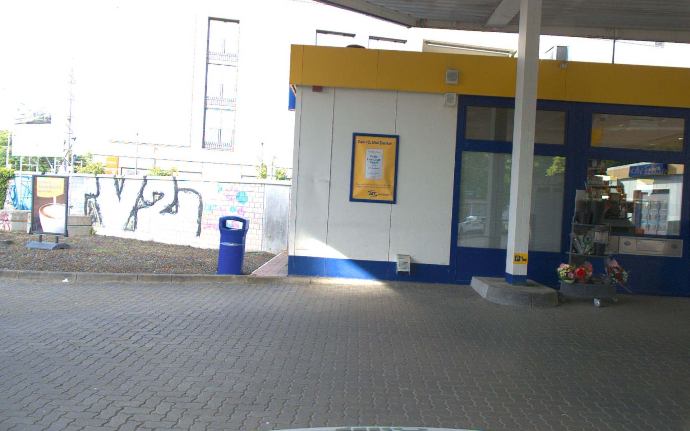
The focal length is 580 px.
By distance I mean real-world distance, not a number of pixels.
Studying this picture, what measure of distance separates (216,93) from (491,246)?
108ft

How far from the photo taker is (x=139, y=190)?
1700cm

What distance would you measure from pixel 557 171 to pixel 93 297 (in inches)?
286

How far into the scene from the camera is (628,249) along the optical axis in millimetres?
9284

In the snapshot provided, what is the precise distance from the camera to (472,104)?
30.4 ft

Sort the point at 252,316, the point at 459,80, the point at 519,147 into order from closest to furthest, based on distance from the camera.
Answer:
the point at 252,316 → the point at 519,147 → the point at 459,80

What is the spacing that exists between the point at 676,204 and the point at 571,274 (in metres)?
2.94

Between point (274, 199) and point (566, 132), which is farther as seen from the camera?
point (274, 199)

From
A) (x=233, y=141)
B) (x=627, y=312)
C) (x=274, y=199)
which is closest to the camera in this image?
(x=627, y=312)

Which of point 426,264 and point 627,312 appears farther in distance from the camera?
point 426,264

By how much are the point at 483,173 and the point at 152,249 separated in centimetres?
845

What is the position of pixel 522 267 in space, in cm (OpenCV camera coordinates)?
(247, 76, 836)

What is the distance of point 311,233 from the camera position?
924 cm

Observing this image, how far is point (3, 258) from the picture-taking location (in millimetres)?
10993

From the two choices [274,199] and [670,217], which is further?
[274,199]

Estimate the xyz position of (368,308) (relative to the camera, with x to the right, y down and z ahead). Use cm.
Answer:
(23, 119, 749)

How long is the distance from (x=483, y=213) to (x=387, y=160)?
1.76 m

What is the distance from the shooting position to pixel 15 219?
60.4 feet

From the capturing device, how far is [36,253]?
38.8 ft

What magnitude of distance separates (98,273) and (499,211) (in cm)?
669

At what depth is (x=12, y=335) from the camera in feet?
20.0

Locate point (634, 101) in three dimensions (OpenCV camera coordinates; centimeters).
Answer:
(448, -166, 916)

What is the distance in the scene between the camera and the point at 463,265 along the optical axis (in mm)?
9307
